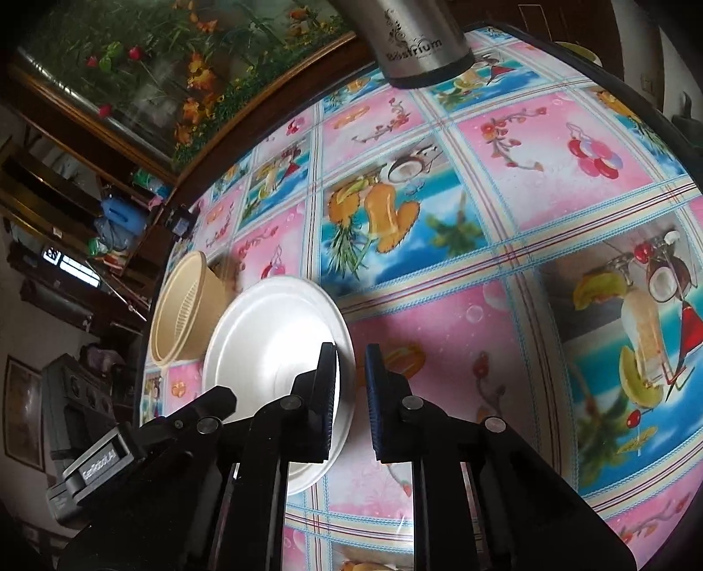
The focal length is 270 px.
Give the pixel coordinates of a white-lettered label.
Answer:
(99,461)

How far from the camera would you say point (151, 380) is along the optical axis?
1.176ft

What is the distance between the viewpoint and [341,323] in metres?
0.123

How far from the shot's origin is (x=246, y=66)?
2.593ft

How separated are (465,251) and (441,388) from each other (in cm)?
8.1

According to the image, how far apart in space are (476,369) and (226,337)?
0.544 ft

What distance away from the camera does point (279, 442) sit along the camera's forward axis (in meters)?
0.061

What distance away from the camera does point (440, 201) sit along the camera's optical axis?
0.572 feet

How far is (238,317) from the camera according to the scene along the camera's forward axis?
0.181 m

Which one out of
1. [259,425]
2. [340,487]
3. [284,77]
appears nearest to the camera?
[259,425]

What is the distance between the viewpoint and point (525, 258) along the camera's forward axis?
127 millimetres

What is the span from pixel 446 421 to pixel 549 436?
0.248 ft

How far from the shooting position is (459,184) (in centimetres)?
17.1

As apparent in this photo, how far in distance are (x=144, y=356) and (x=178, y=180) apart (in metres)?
1.132

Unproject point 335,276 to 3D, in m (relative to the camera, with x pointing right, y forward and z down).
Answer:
(-0.010, 0.202, -0.008)

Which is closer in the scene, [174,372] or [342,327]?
[342,327]

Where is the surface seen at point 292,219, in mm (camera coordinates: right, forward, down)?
(-57, 269, -71)

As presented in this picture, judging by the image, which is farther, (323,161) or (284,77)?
(284,77)
